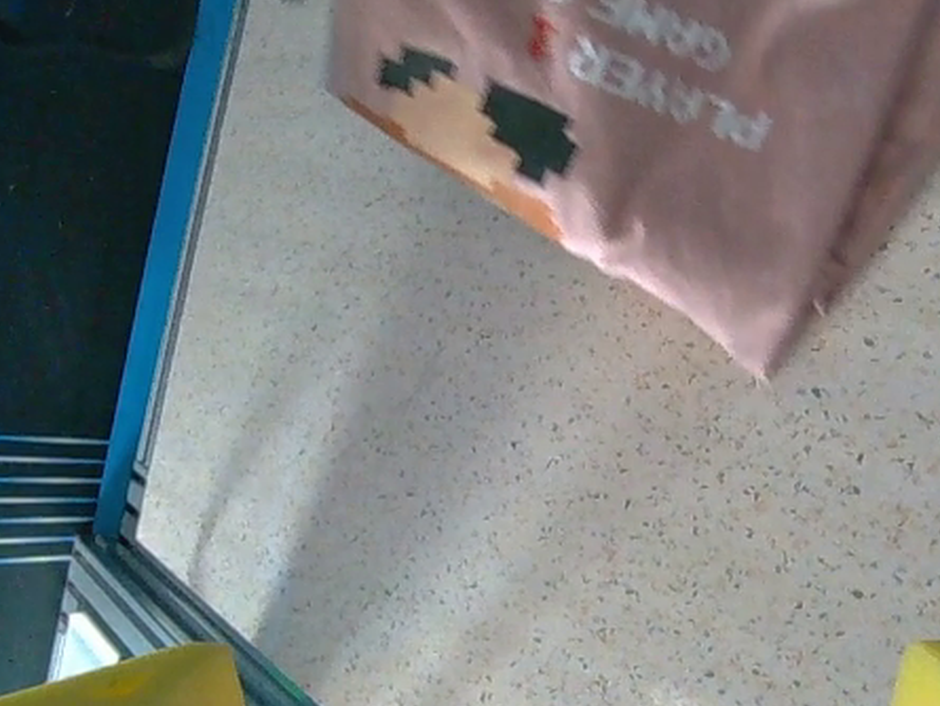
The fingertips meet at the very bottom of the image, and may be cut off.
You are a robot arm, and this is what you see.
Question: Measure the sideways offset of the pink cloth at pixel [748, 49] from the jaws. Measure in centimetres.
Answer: Right: 6.6 centimetres

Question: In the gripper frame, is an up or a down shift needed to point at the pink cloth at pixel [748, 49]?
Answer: Up

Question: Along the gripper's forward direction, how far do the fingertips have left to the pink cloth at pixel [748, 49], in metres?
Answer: 0.242 metres

